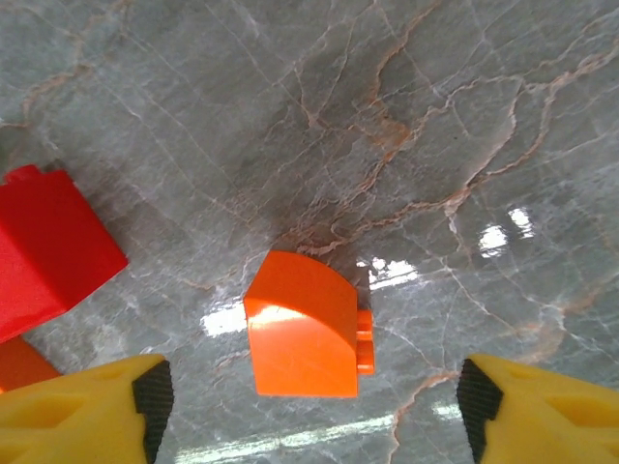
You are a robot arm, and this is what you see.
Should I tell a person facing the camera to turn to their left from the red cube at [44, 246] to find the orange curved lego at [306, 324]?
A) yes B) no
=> A)
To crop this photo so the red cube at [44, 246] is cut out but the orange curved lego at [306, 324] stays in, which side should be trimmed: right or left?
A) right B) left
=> B)
